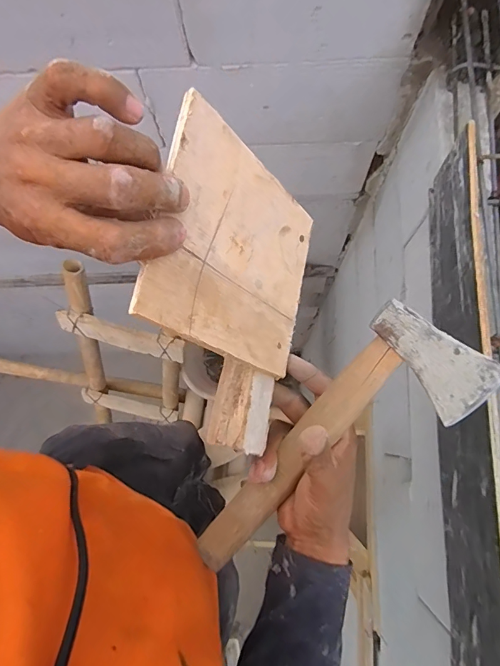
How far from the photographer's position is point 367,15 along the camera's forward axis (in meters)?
0.61

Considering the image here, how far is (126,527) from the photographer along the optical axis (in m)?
0.35

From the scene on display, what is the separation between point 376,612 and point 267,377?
2.728 ft

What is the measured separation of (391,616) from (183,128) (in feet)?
3.06

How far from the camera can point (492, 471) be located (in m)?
0.45

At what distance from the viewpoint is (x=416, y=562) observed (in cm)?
70.1

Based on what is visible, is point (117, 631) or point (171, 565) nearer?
point (117, 631)

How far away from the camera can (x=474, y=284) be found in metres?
0.50

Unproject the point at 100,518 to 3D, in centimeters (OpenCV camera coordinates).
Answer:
(-11.6, 14.4, 33.4)

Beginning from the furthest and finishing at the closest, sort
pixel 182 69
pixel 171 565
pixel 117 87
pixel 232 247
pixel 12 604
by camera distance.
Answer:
pixel 182 69 → pixel 171 565 → pixel 232 247 → pixel 117 87 → pixel 12 604

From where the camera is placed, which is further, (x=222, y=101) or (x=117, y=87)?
(x=222, y=101)

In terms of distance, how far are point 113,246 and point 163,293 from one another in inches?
1.67

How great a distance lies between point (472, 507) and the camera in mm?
489

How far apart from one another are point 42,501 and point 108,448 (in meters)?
0.29

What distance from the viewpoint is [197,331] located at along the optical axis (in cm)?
27.6

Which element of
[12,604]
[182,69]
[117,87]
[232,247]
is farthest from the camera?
[182,69]

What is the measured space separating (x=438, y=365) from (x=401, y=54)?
1.927 feet

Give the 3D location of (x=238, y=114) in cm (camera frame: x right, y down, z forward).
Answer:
(-2.1, -40.3, 79.7)

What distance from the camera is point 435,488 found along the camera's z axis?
610 millimetres

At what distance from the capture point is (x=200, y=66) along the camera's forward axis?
2.259ft

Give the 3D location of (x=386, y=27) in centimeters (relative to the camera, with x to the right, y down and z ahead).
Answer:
(19.8, -44.3, 62.5)

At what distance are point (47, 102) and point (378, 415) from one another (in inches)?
35.35
